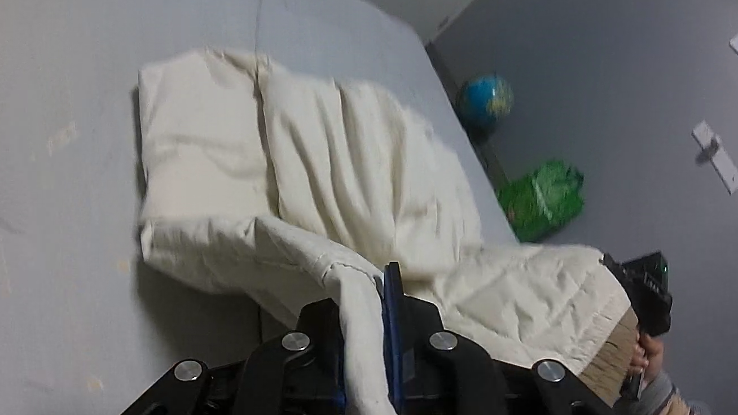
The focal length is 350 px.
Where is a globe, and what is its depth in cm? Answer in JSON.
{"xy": [485, 99], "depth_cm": 166.7}
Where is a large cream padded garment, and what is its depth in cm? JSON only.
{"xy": [315, 147], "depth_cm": 35.3}
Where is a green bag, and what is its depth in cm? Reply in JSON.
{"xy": [540, 203], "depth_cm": 144.7}
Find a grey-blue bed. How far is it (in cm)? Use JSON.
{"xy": [89, 45], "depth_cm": 33.2}
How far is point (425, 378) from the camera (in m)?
0.07
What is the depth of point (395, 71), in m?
0.87
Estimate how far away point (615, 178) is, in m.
1.35
